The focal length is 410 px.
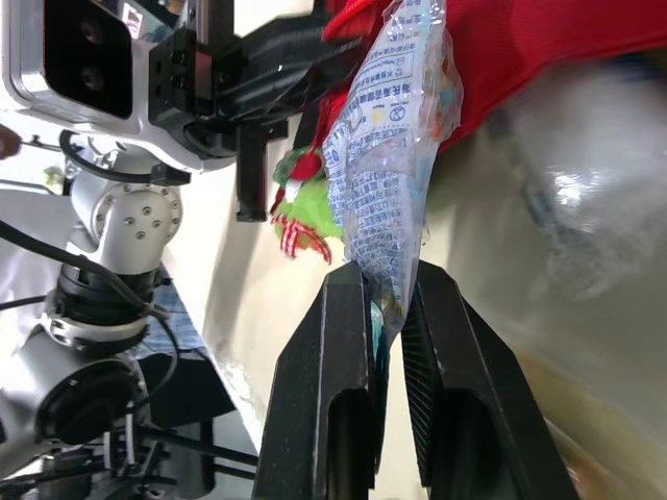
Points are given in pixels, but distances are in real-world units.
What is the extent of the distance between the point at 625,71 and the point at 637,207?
0.035 metres

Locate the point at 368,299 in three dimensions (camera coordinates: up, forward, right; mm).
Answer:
(-9, 73, 6)

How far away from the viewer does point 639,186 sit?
9.9 cm

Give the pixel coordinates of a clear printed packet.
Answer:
(391, 126)

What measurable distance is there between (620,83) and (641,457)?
92mm

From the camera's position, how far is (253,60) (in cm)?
15.9

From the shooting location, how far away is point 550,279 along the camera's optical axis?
11.6 cm

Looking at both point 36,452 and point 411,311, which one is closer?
point 411,311

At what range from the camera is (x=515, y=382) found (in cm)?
6.1

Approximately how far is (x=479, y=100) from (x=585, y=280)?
63 mm

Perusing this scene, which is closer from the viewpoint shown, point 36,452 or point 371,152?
point 371,152

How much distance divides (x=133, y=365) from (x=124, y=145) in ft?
0.654

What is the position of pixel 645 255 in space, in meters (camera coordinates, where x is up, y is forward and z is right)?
(-0.002, 0.097, 0.075)

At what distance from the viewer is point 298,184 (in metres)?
0.198

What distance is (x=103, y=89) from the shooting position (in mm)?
156

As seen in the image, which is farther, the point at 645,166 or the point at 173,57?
the point at 173,57

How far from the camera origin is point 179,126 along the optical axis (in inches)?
6.94

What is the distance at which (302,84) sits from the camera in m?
0.151
